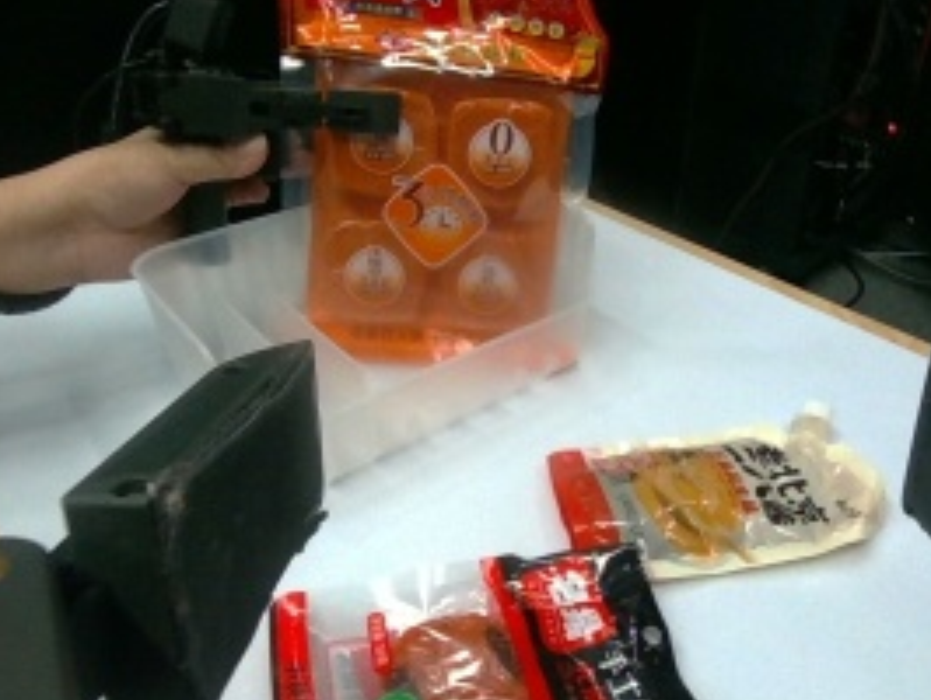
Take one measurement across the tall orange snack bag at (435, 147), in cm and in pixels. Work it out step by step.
Physical span ≈ 16.2 cm
Endpoints: (313, 147), (586, 147)
Span in pixels = 586 - 313 = 273 px
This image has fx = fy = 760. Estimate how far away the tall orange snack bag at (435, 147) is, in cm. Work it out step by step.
Distance from the camera = focal length * physical span / span in pixels = 760 * 16.2 / 273 = 45.1 cm
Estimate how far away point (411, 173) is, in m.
0.443
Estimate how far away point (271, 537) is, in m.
0.081
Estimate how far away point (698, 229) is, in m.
1.781
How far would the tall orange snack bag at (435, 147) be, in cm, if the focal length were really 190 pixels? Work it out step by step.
Distance from the camera = focal length * physical span / span in pixels = 190 * 16.2 / 273 = 11.3 cm
